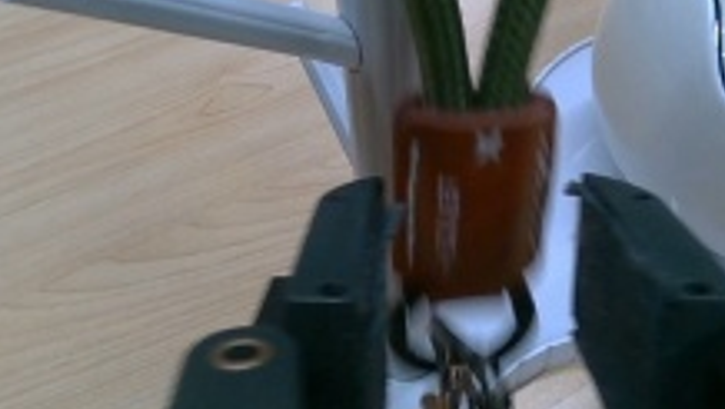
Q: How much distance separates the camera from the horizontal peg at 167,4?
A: 9.3cm or so.
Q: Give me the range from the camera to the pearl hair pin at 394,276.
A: I don't see the pearl hair pin anywhere in the frame.
